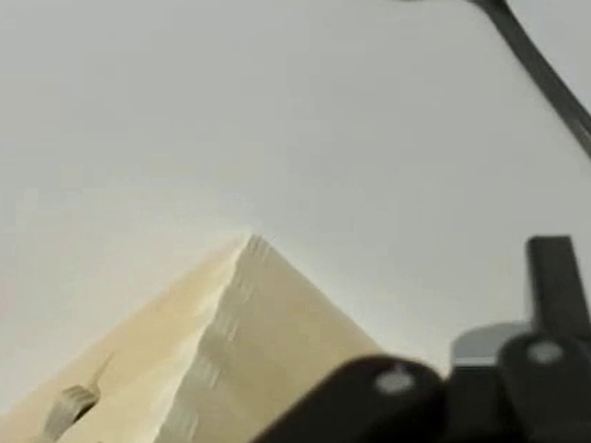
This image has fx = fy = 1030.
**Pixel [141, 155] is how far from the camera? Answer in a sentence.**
It's 34.0 centimetres away.

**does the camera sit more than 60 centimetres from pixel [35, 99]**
no

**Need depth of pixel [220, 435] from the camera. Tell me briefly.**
Around 27.9 centimetres.

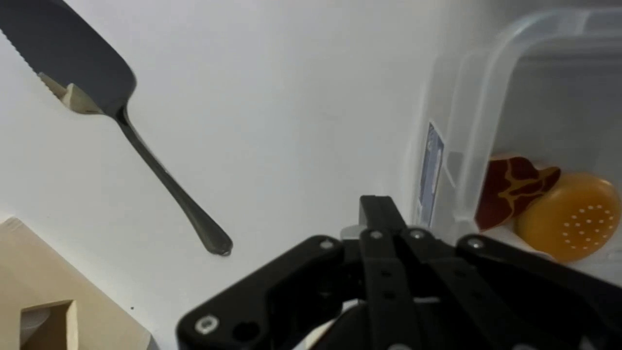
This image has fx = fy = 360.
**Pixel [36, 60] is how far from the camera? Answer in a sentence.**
It's 20.7 centimetres away.

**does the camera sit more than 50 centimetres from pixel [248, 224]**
no

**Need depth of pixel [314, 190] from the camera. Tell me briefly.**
Around 25.0 centimetres.

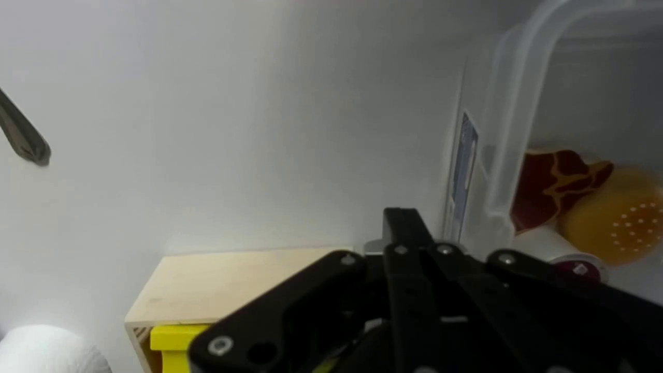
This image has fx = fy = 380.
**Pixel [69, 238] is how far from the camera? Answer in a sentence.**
It's 26.5 centimetres away.

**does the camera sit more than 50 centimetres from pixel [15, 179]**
no

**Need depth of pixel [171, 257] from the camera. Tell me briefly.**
Around 27.2 centimetres.

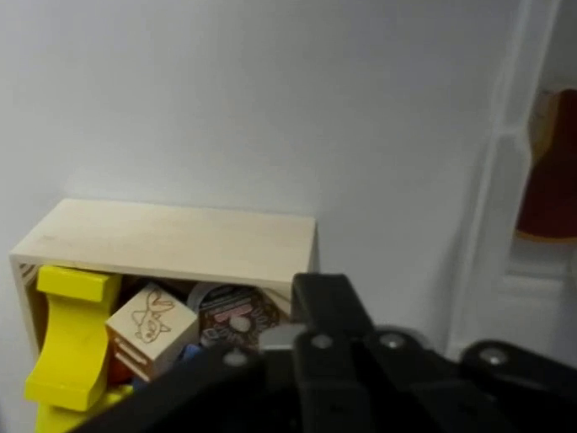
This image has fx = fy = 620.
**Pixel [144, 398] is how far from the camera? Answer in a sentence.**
It's 10.4 centimetres away.

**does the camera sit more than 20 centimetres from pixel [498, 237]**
yes

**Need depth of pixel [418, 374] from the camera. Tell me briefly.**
Around 11.7 centimetres.

